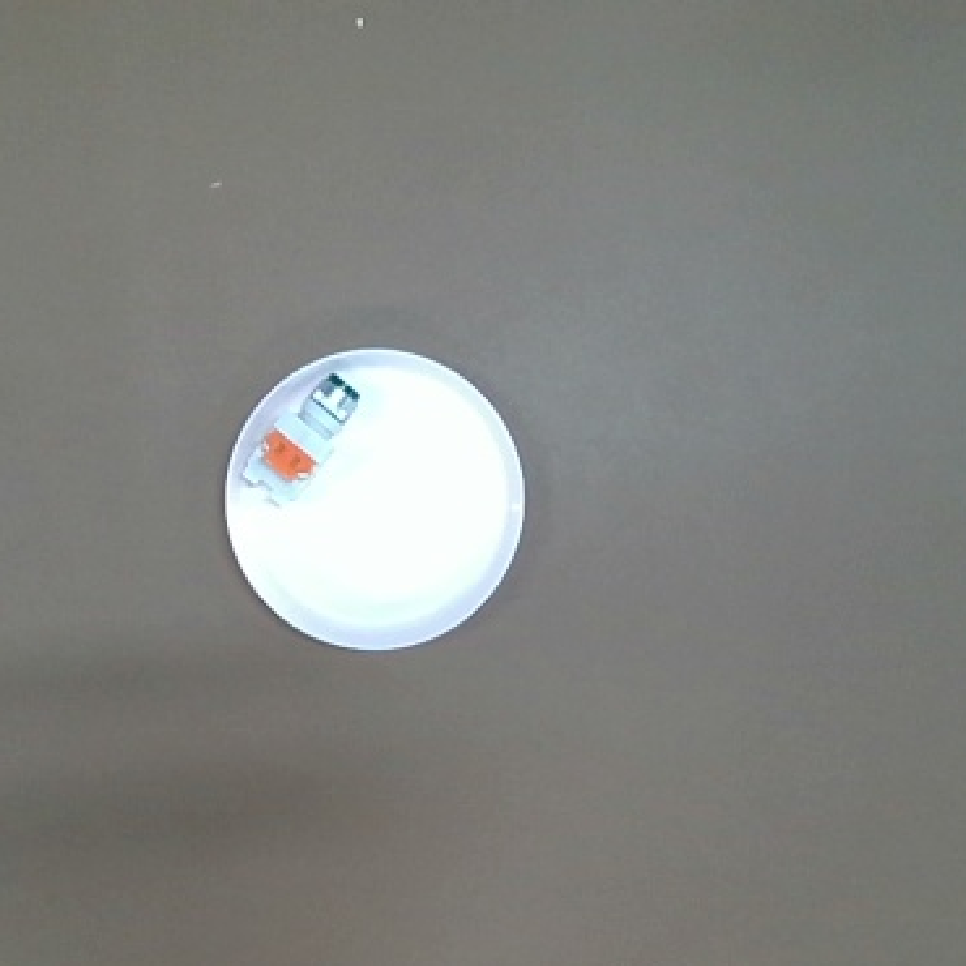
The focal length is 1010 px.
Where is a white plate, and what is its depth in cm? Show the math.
Position in the image: (411, 562)
Edges: (225, 501), (526, 501)
Apparent span = 526 - 225 = 301 px
Physical span ≈ 18.6 cm
Depth = focal length × physical span / apparent span = 1010 × 18.6 / 301 = 62.4 cm
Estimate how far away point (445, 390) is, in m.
0.621
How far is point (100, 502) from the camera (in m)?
0.641
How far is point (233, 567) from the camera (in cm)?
64.6
